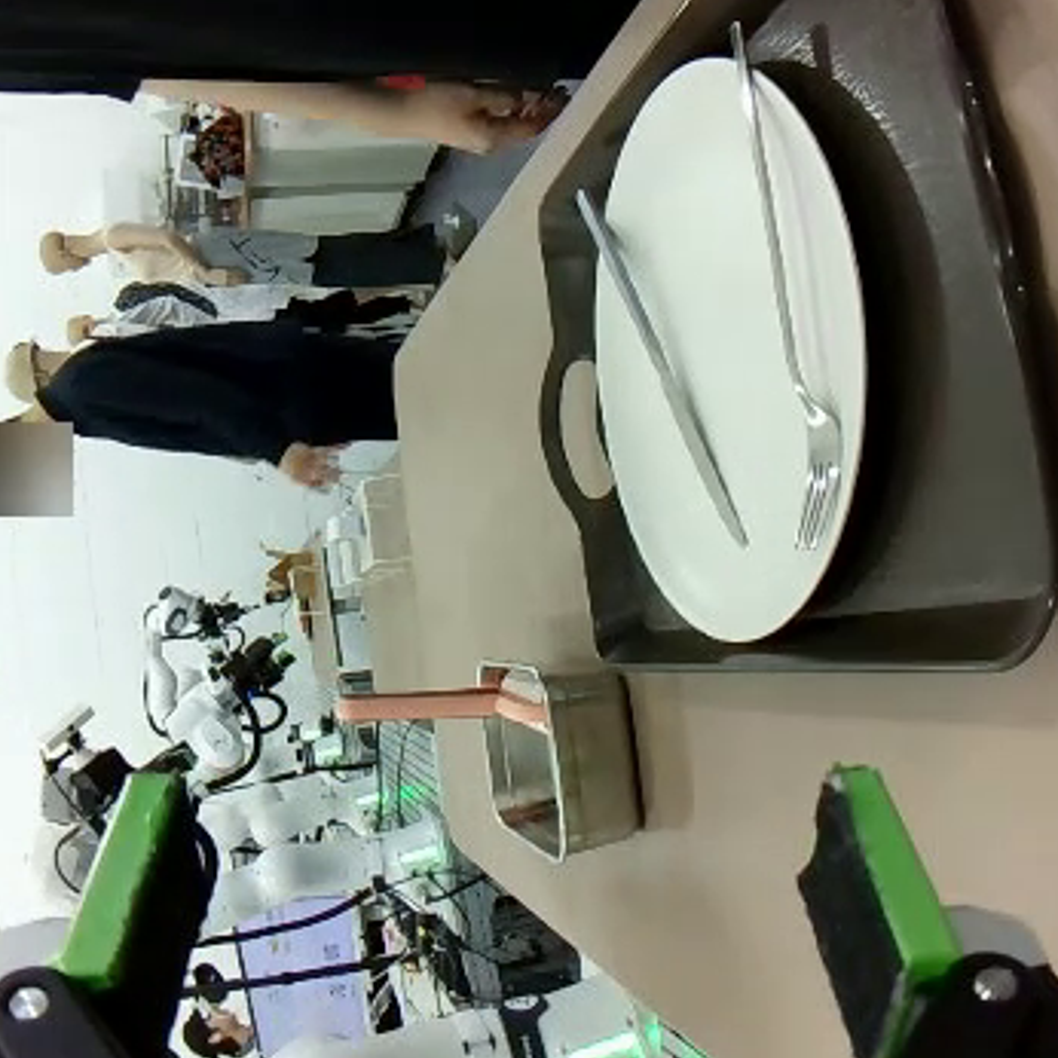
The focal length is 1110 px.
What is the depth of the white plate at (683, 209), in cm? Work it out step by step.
Actual size ≈ 25.4 cm
Edges: (730, 62), (730, 640)
Size in the image = 640 - 62 = 578 px
Distance = focal length * actual size / size in the image = 1110 * 25.4 / 578 = 48.8 cm
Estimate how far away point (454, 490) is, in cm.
109.2
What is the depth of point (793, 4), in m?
0.416
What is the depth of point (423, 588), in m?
1.266
